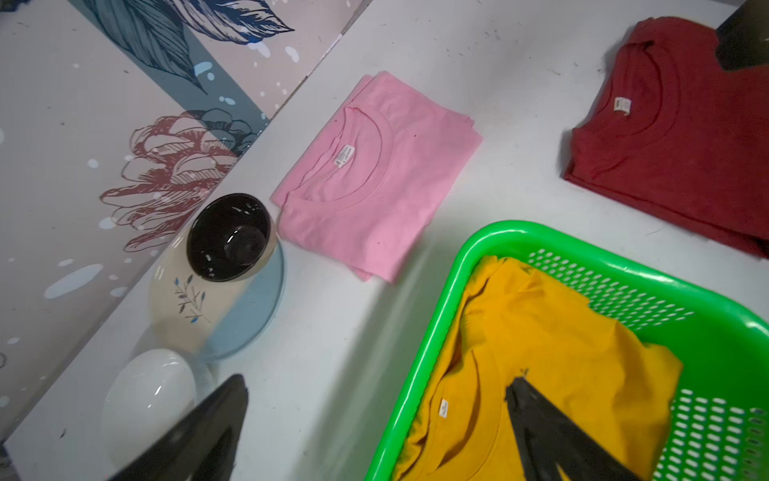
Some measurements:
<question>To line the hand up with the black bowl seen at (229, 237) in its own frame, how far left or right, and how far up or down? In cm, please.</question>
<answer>left: 21.4 centimeters and down: 8.6 centimeters</answer>
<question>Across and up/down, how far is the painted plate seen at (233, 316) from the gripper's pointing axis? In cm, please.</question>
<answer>left: 20.5 centimeters and down: 17.5 centimeters</answer>
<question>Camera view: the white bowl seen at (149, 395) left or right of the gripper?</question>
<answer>left</answer>
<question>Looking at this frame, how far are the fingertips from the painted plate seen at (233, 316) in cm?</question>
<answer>35.1 centimeters</answer>
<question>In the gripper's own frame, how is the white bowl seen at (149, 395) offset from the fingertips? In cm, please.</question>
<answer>left: 29.1 centimeters, down: 23.2 centimeters and forward: 15.5 centimeters</answer>
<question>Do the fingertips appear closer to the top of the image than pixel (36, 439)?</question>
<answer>yes</answer>
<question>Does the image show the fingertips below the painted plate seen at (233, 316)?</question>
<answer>yes</answer>
